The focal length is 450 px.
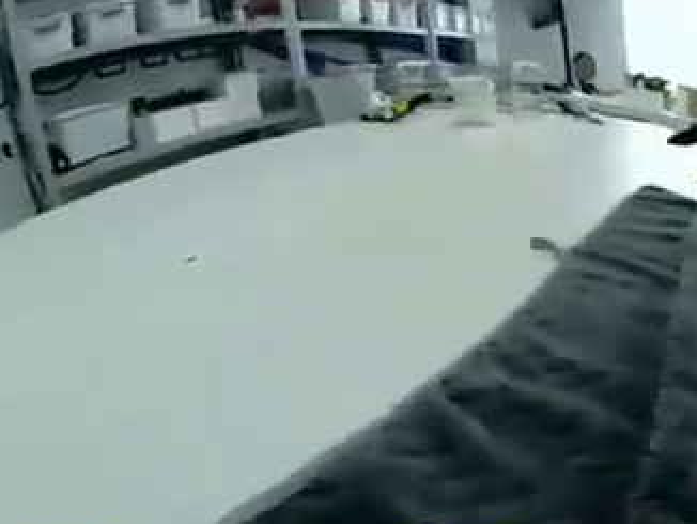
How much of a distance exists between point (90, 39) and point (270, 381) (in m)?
2.209

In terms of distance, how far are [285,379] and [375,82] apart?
3036 mm

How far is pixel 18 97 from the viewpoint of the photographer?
1.839 meters

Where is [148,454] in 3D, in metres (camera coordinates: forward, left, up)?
(0.182, 0.092, -0.088)

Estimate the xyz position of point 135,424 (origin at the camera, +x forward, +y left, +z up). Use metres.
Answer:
(0.202, 0.108, -0.081)

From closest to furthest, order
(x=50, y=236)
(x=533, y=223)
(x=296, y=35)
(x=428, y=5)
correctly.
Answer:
(x=533, y=223) → (x=50, y=236) → (x=296, y=35) → (x=428, y=5)

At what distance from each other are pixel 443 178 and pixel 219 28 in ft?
6.470

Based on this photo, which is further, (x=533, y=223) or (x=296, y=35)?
(x=296, y=35)

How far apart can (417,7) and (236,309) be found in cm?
376.3

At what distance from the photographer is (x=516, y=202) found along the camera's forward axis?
0.494 meters

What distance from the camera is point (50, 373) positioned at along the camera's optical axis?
0.818 ft

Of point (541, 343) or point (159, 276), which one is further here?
point (159, 276)

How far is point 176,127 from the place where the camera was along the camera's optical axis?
6.947 feet

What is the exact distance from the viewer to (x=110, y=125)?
1985 millimetres

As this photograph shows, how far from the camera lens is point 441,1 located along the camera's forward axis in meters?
4.206

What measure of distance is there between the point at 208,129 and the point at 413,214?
207.1 cm

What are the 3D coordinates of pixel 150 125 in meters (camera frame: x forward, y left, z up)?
(2.019, 0.932, 0.708)

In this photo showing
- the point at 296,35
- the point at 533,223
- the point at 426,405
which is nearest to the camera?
the point at 426,405

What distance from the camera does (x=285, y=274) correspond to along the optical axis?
354 millimetres

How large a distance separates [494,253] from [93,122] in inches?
84.70

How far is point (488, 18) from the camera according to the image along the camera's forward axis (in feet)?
14.457

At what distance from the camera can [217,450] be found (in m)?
0.185

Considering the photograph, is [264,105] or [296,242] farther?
[264,105]
